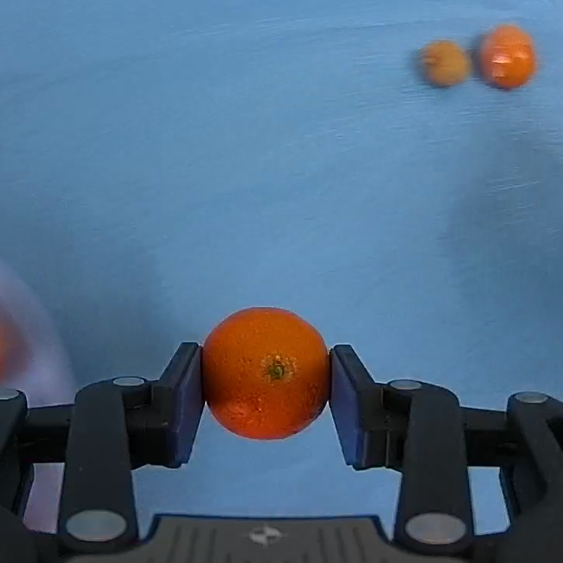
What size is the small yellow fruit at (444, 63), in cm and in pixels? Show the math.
Real span ≈ 2.8 cm
Opposite edges: (432, 42), (456, 85)
Span in pixels = √((456 − 432)² + (85 − 42)²) = 49 px
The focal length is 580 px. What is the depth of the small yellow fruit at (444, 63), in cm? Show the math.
Depth = focal length × real span ÷ span in pixels = 580 × 2.8 ÷ 49 = 33.1 cm
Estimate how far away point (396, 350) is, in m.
0.25
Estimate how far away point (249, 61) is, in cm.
31.3
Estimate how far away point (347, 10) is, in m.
0.34
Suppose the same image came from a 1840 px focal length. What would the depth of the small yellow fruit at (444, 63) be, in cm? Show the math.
Depth = focal length × real span ÷ span in pixels = 1840 × 2.8 ÷ 49 = 105.1 cm
